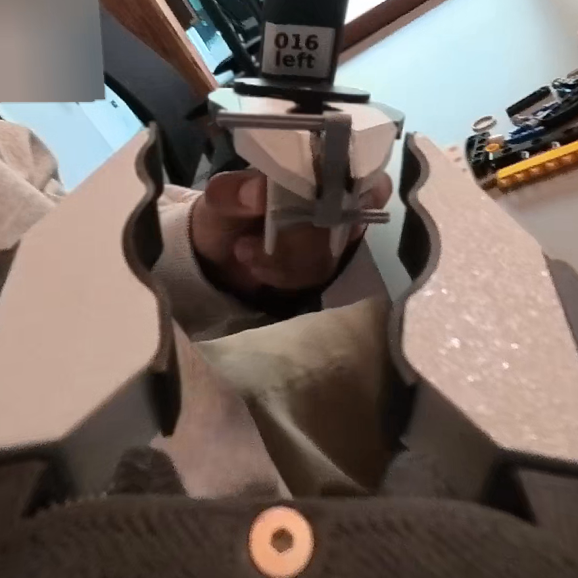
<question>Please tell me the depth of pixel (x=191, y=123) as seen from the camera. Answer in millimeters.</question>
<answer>Maybe 1252 mm.</answer>
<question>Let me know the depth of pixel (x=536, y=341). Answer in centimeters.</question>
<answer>Looks like 7.8 cm.</answer>
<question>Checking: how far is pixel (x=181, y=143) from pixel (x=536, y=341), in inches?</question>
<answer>Around 46.5 in, point to point.</answer>
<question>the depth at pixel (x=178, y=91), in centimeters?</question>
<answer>Its depth is about 131.9 cm.</answer>
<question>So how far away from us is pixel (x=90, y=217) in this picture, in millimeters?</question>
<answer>Roughly 96 mm.</answer>
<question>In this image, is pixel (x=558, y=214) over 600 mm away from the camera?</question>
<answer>No.</answer>
